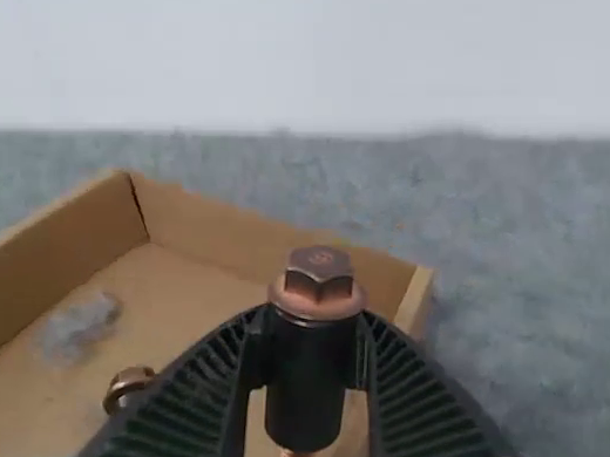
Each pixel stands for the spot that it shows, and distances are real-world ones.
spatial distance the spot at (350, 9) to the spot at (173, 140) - 0.135 metres
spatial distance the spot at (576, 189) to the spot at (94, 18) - 0.287 metres
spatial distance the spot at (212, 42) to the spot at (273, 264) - 0.152 metres
